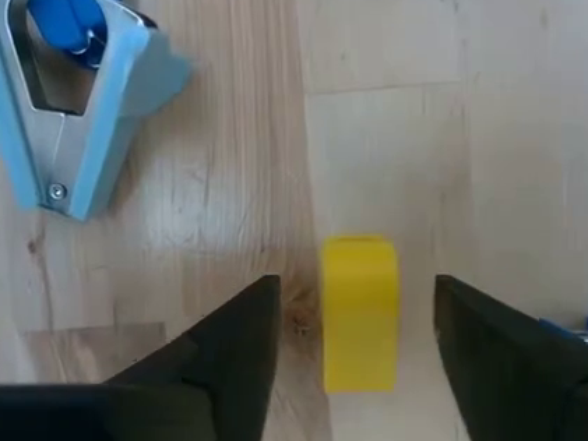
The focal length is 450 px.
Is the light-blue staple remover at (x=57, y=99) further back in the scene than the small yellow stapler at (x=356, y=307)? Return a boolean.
True

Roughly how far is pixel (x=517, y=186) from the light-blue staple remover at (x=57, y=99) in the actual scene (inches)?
approx 5.0 in

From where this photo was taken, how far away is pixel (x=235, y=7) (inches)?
Approximately 4.9 in.

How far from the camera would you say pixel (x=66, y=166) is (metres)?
About 0.115 m.

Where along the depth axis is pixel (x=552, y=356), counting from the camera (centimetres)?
6.4 cm.

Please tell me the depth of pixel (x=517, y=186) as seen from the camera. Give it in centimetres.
It's about 12.1 cm away.

